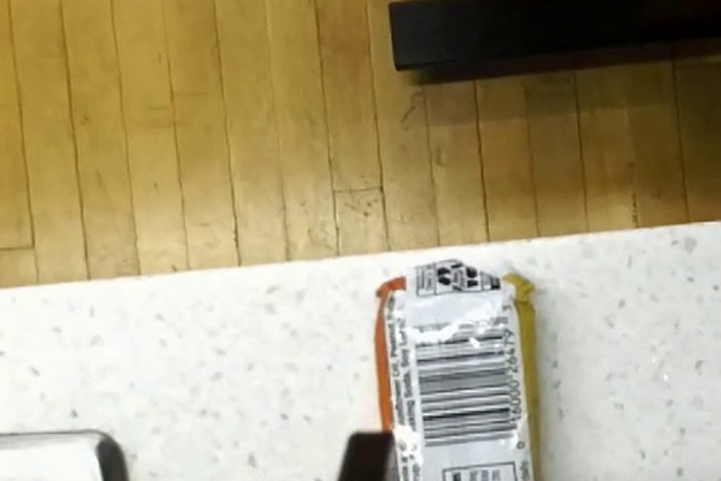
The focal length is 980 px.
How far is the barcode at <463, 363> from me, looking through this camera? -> Looks like 10.0 in.
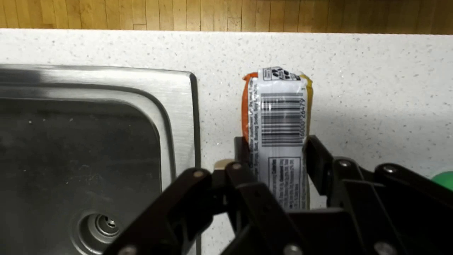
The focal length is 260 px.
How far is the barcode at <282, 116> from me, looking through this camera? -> Looks like 6.3 in.
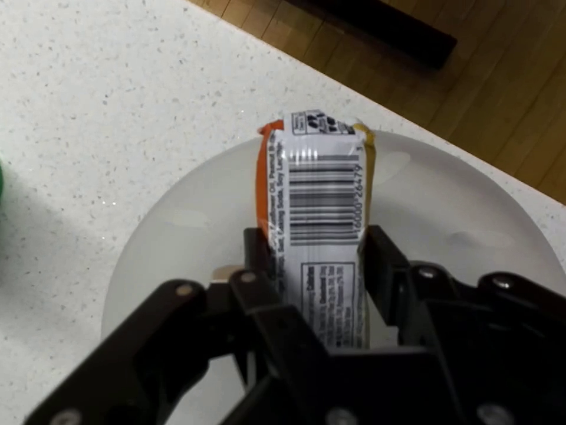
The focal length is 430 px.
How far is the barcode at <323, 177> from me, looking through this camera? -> Looks like 6.2 in.
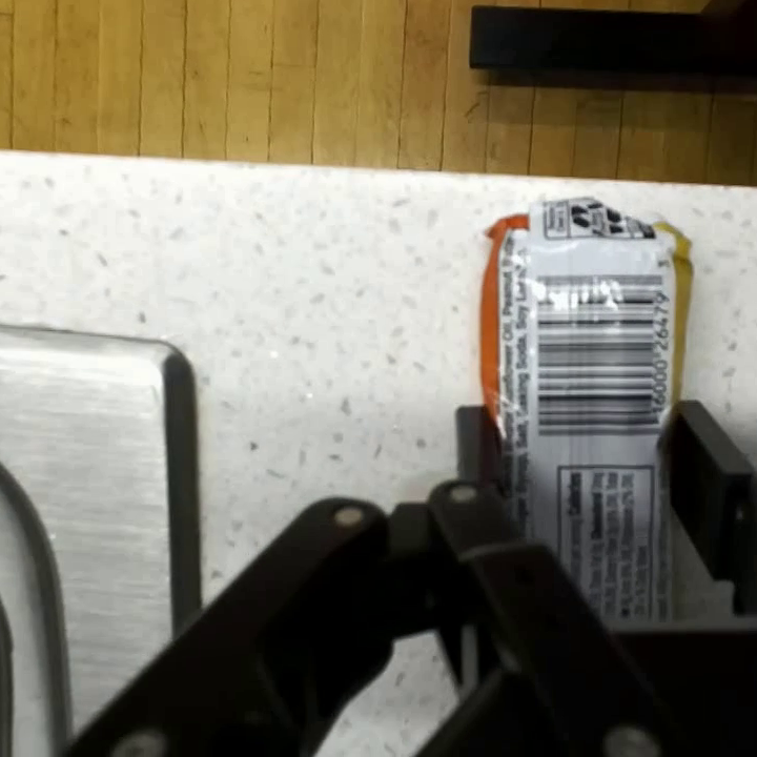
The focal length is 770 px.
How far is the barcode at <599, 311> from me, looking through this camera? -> Looks like 6.3 in.
